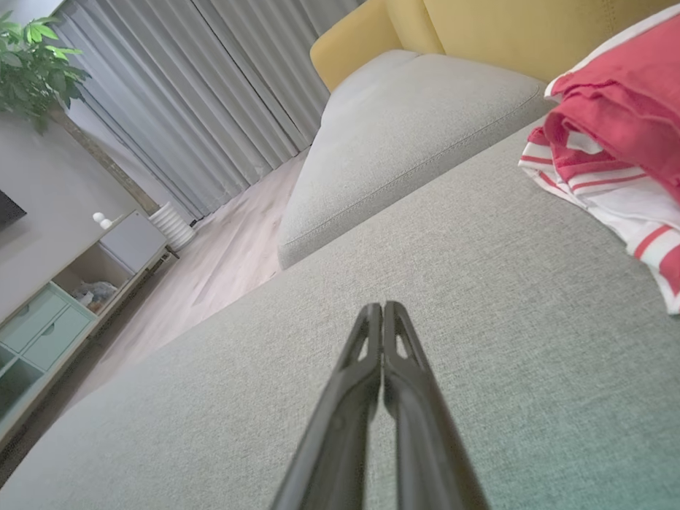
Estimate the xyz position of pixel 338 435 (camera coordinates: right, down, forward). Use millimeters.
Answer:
(0, 33, 63)

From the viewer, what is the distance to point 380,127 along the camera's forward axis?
747mm

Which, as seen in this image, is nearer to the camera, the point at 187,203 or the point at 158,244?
the point at 158,244

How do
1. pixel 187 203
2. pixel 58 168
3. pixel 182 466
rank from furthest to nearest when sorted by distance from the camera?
pixel 187 203, pixel 58 168, pixel 182 466

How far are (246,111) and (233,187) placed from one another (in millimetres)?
765

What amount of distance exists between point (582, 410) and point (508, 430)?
0.098 feet

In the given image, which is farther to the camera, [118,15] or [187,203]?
[187,203]

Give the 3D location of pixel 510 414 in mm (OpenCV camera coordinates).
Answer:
(72, 67, 140)

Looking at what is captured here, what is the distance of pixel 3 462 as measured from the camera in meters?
1.75

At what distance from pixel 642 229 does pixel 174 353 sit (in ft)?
1.50

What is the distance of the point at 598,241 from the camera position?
179mm

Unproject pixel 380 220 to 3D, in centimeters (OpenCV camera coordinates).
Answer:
(4.4, -3.6, 38.8)

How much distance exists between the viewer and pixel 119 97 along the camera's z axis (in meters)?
3.56

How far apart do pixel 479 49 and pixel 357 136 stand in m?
0.43

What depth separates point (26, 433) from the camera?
1.92 meters

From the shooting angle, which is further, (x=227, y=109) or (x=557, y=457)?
(x=227, y=109)

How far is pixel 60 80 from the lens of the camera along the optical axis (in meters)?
2.81

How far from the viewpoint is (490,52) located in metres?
0.84

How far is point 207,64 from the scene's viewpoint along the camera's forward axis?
3.41 meters

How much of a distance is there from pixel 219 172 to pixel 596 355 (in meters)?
4.04

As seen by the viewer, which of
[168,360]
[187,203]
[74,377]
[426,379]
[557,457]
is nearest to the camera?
[426,379]

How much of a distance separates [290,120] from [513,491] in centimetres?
376.3

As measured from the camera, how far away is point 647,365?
12.3 cm
